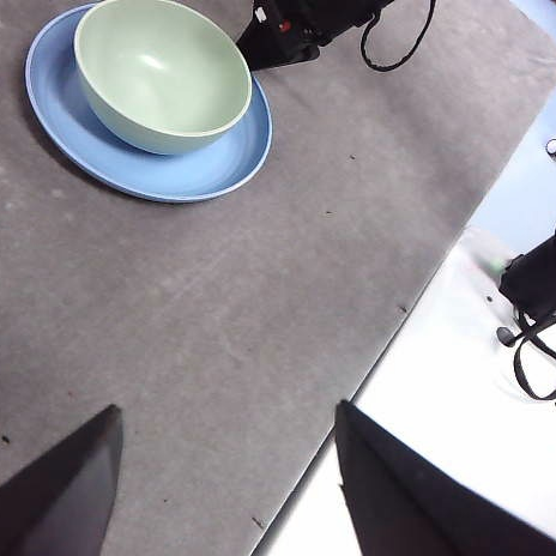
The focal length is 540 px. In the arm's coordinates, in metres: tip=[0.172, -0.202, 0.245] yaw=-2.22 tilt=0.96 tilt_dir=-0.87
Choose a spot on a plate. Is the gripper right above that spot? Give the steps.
Plate: at (198, 175)
Going straight down, the gripper lands at: (116, 551)
Gap right in the image ≈ 0.034 m
Gap up in the image ≈ 0.279 m
Image right, in the arm's axes = (cos(yaw), sin(yaw)) = (cos(-2.22), sin(-2.22)) = (-0.605, -0.797)
Image up, in the arm's axes = (-sin(yaw), cos(yaw)) = (0.797, -0.605)
Move = gap right × image right + gap up × image up = 0.034 × (-0.605, -0.797) + 0.279 × (0.797, -0.605) = (0.202, -0.196) m
Target = tip + move = (0.172, -0.202) + (0.202, -0.196) = (0.374, -0.398) m
Length of the move = √(0.202² + (-0.196)²) = 0.281 m
Lined up (within 0.02 m)? 0.281 ≥ 0.02, so no
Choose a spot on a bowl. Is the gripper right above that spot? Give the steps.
Bowl: at (162, 72)
Going straight down, the gripper lands at: (116, 551)
Gap right in the image ≈ -0.005 m, after correcting for the viewing angle (in raw pixels, the point is right of the landing spot)
Gap up in the image ≈ 0.383 m
Image right, in the arm's axes = (cos(yaw), sin(yaw)) = (cos(-2.22), sin(-2.22)) = (-0.605, -0.797)
Image up, in the arm's axes = (-sin(yaw), cos(yaw)) = (0.797, -0.605)
Move = gap right × image right + gap up × image up = -0.005 × (-0.605, -0.797) + 0.383 × (0.797, -0.605) = (0.308, -0.228) m
Target = tip + move = (0.172, -0.202) + (0.308, -0.228) = (0.480, -0.430) m
Length of the move = √(0.308² + (-0.228)²) = 0.383 m
Lined up (within 0.02 m)? 0.383 ≥ 0.02, so no
